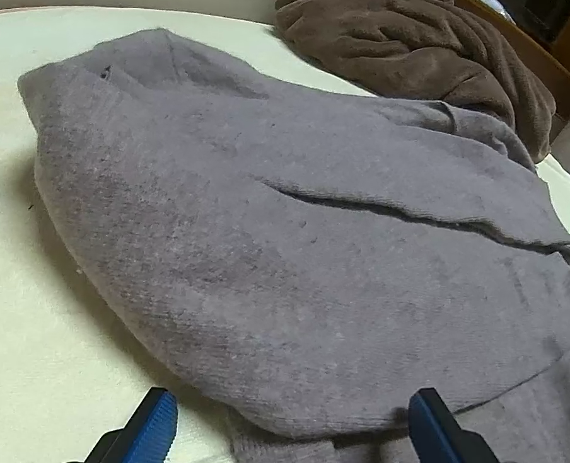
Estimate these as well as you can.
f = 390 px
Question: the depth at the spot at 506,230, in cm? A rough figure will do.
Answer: It's 24 cm away.

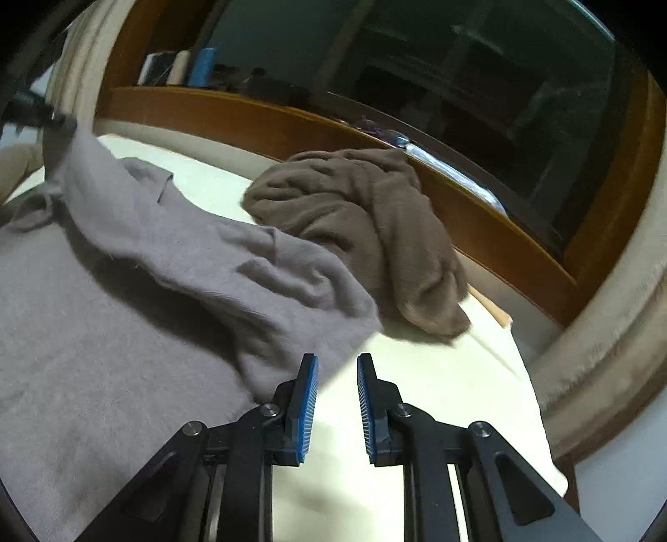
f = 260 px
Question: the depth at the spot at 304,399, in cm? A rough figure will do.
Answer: It's 9 cm away.

